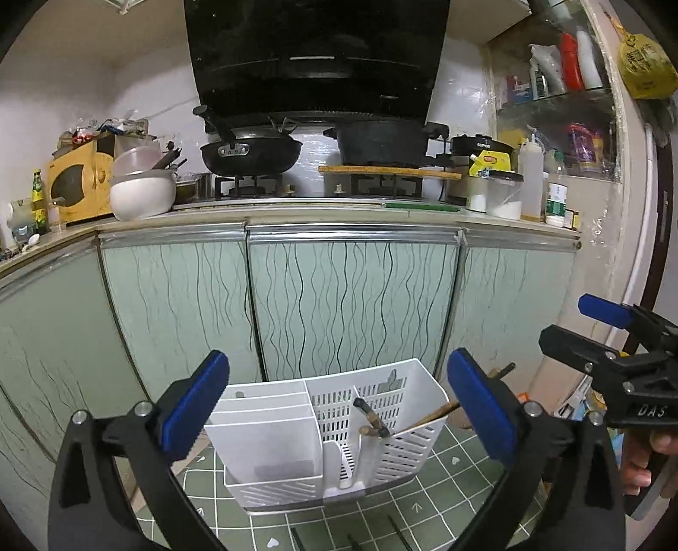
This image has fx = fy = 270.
- What depth does the camera see the caddy at (x=333, y=430) at?
- 30.1 centimeters
- What depth does the camera see point (x=347, y=156) at?
- 74.2 centimeters
- What depth does the camera see point (x=365, y=260) at?
- 53.6 centimeters
- What depth does the camera see point (x=185, y=446) at?
- 6.3 centimeters
